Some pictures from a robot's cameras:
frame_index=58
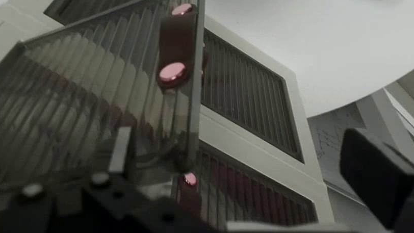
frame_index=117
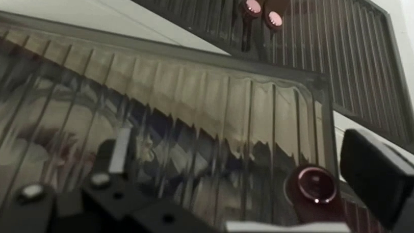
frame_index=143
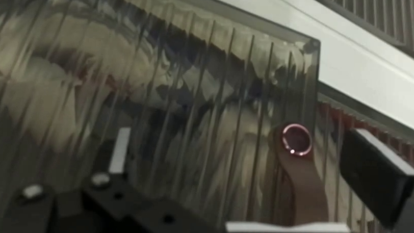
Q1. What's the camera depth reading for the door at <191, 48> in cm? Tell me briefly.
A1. Estimated at 21.7 cm.

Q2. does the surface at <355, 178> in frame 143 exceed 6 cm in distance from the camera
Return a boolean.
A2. True

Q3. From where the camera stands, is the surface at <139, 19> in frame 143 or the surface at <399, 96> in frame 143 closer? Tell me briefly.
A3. The surface at <139, 19> in frame 143, it seems.

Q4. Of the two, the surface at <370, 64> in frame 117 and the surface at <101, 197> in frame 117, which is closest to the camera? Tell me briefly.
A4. The surface at <101, 197> in frame 117 is nearer the lens.

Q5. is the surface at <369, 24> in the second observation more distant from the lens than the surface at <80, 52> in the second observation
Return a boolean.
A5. True

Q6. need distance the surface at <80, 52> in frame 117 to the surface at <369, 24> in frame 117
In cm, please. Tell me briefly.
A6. Around 33.9 cm, point to point.

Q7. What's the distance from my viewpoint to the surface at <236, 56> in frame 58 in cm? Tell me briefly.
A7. Approximately 62.7 cm.

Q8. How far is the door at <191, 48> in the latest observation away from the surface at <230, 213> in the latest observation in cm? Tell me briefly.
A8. Straight line: 9.4 cm.

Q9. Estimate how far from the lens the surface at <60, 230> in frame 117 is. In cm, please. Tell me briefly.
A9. It's 10.9 cm away.

